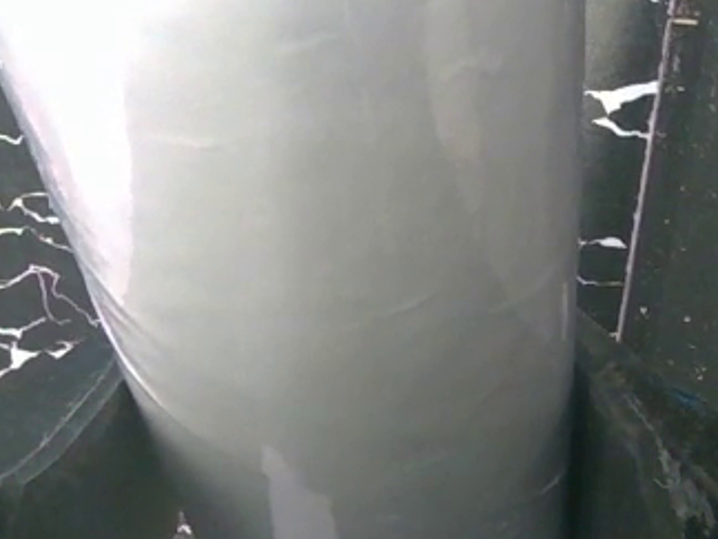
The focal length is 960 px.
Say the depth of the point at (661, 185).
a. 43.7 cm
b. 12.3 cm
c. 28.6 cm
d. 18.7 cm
c.
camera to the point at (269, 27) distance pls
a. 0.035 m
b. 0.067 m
b.
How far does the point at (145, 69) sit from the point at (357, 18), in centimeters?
1.6 cm
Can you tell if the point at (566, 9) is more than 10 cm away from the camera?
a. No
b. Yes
a.
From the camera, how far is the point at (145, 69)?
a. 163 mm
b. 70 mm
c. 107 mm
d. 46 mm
b.
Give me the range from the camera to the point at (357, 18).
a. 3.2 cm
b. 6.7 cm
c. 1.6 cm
b.
